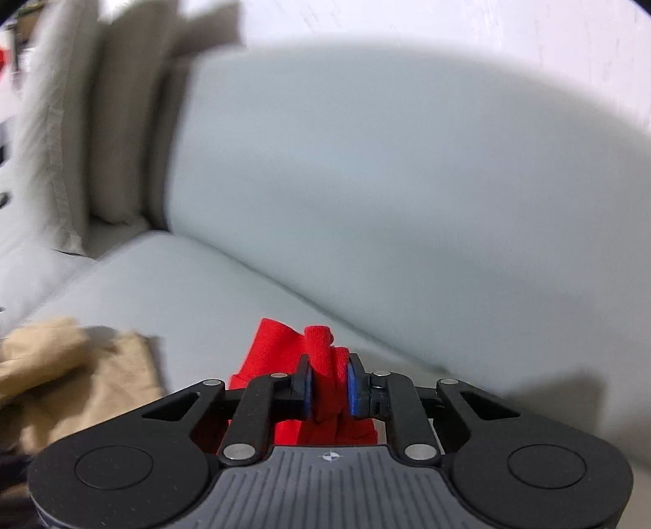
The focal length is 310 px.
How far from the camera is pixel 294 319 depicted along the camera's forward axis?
30.2cm

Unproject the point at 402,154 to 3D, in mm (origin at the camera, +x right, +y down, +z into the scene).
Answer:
(66, -97, 255)

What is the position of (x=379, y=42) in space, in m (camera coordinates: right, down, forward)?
(0.055, -0.239, 0.266)

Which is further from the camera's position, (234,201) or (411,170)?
(234,201)

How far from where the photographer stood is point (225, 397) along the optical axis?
0.081 meters

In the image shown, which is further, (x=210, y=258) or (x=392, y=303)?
(x=210, y=258)

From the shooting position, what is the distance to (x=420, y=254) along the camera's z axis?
0.264 meters

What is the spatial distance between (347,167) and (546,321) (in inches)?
8.99

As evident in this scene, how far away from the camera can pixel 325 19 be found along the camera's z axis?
346 mm

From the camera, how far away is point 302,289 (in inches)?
13.54

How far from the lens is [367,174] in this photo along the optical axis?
0.276 m

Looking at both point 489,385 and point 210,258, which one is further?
point 210,258

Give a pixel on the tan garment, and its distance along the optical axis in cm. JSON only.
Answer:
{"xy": [78, 369], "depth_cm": 22.0}

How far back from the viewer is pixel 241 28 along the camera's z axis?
0.416 m

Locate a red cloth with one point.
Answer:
(323, 348)

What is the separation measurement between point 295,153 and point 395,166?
0.113 metres

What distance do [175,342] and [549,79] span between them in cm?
41.3

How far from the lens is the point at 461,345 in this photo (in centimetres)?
25.6

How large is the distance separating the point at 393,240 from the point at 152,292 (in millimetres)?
275
